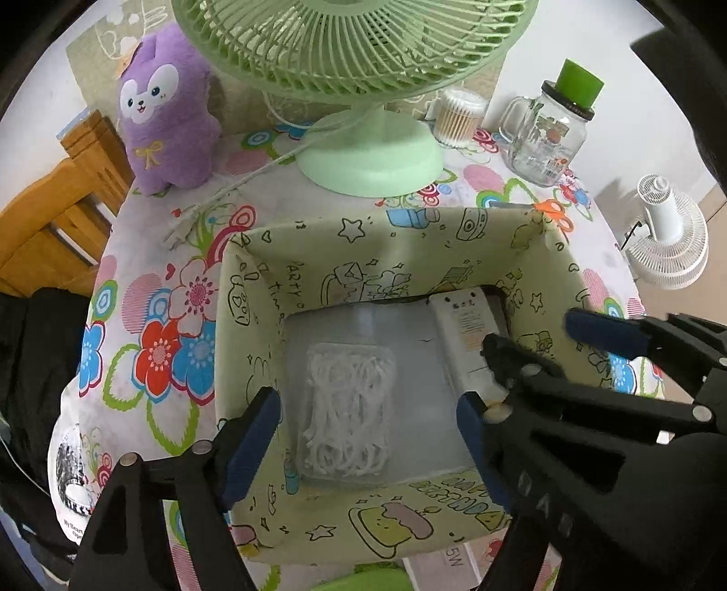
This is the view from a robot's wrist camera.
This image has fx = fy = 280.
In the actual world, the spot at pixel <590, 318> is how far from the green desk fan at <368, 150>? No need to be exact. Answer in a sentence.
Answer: The real-world distance between the spot at pixel <590, 318> and the green desk fan at <368, 150> is approximately 26 centimetres.
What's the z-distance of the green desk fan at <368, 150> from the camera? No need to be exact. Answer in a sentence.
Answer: From the lens, the green desk fan at <368, 150> is about 26 centimetres away.
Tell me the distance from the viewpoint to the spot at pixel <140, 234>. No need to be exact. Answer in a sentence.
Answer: The depth of the spot at pixel <140, 234> is 24 centimetres.
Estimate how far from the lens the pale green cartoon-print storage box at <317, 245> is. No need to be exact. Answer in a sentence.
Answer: The image puts the pale green cartoon-print storage box at <317, 245> at a depth of 13 centimetres.
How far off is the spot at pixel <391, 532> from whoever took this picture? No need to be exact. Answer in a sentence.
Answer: The estimated depth of the spot at pixel <391, 532> from the camera is 9 centimetres.
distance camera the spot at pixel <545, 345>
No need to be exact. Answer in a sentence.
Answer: From where the picture was taken, the spot at pixel <545, 345> is about 16 centimetres away.
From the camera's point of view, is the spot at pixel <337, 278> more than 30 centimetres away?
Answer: no
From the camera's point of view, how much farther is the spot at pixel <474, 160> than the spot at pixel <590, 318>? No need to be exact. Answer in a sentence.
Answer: Relative to the camera, the spot at pixel <474, 160> is deeper than the spot at pixel <590, 318> by 19 centimetres.
